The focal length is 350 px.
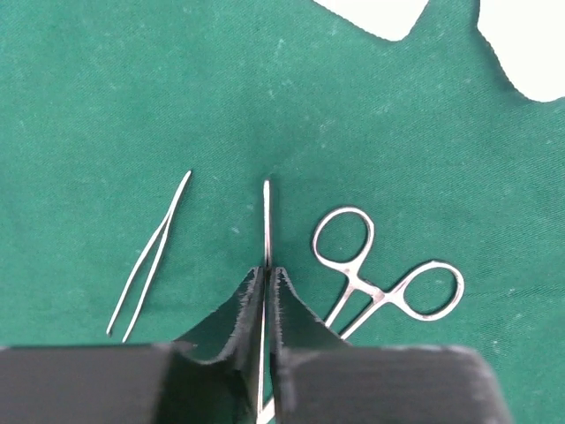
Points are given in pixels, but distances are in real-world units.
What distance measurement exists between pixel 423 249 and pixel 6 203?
186mm

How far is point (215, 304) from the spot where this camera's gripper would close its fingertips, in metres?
0.03

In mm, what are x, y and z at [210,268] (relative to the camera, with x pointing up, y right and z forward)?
(-24, -35, 155)

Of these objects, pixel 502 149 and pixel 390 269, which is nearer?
pixel 502 149

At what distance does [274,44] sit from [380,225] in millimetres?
80

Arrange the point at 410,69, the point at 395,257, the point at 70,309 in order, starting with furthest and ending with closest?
the point at 70,309, the point at 395,257, the point at 410,69

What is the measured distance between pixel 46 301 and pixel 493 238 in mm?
210

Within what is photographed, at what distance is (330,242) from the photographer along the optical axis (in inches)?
5.68

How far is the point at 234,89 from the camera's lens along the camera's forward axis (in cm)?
12.9

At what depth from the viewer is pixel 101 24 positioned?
127mm

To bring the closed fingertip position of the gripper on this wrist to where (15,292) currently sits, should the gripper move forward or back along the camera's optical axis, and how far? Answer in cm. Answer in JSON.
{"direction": "forward", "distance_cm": 2.4}

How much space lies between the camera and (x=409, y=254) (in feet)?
0.47

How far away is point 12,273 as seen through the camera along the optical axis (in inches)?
6.61

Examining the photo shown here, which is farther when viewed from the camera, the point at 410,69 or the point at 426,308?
the point at 426,308

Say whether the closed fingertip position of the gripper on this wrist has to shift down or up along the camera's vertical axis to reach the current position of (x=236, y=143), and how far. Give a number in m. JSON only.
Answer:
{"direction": "up", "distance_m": 0.052}

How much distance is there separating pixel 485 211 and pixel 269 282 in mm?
88

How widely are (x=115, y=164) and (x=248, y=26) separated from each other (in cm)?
7.8

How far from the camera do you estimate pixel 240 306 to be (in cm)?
10.0

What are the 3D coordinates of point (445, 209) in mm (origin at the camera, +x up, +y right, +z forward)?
(2, 62, 134)

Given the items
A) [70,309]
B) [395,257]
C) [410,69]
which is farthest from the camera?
[70,309]

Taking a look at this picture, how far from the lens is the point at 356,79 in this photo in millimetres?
123

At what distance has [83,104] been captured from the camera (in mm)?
137

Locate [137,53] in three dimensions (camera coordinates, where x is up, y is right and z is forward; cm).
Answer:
(6.1, -5.7, 12.9)

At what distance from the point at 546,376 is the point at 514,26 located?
14.6 centimetres

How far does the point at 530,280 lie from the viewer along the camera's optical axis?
13.9cm

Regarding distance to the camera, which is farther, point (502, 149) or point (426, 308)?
point (426, 308)

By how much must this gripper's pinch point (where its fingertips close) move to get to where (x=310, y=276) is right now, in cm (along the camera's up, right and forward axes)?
(-0.2, 1.8, 0.2)
